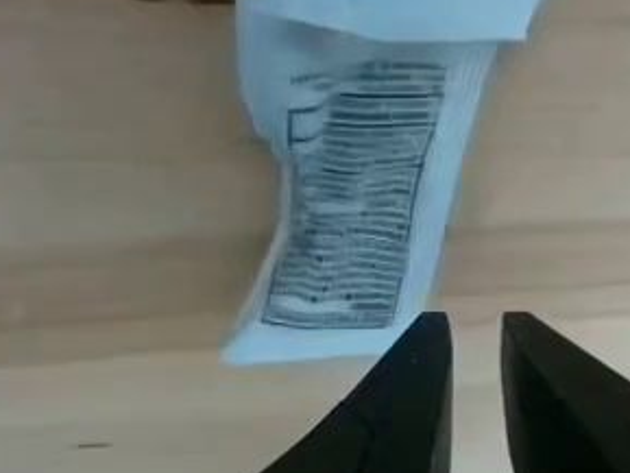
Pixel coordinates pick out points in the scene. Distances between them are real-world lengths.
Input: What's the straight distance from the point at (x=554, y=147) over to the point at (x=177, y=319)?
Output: 6.7 cm
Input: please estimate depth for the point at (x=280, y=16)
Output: 7.6 cm
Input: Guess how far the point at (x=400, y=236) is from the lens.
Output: 10.6 cm
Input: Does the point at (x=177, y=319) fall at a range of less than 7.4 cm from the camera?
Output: no
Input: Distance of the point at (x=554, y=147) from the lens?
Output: 10.1 cm
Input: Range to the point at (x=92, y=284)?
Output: 11.5 cm
